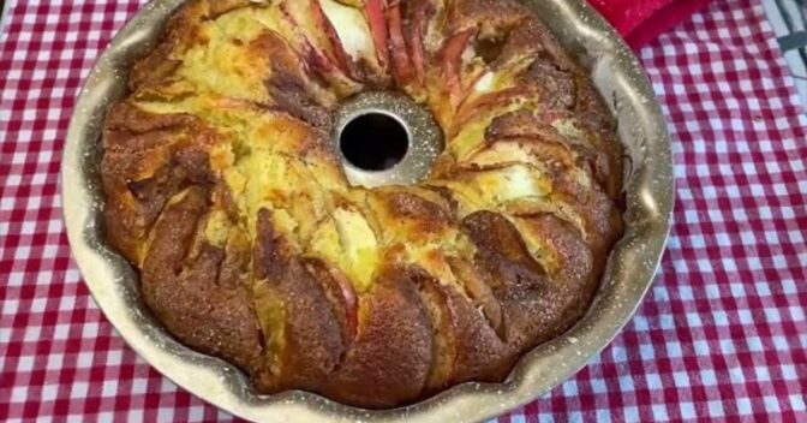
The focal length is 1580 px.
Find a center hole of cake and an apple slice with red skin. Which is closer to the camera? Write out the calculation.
Center hole of cake: pixel (374, 141), depth ≈ 70.5 cm
Apple slice with red skin: pixel (336, 295), depth ≈ 61.3 cm
Depths: 61.3 < 70.5
Closer to the camera: apple slice with red skin
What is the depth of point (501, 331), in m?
0.623
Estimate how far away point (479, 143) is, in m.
0.656
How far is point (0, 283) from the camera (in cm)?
71.7
